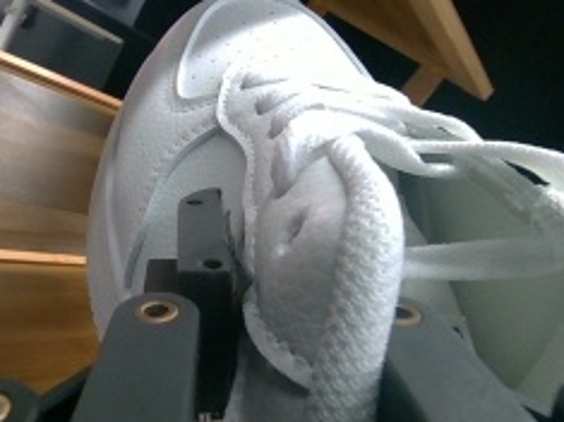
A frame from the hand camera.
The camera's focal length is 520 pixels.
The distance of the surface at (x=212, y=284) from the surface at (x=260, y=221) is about 2cm.
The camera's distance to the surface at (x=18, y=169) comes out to 24cm.
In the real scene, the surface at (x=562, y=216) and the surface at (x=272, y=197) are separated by 5cm, point to point.
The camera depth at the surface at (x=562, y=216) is 10cm.
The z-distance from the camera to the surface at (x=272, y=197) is 10cm.
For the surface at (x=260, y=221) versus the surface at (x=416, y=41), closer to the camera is the surface at (x=260, y=221).
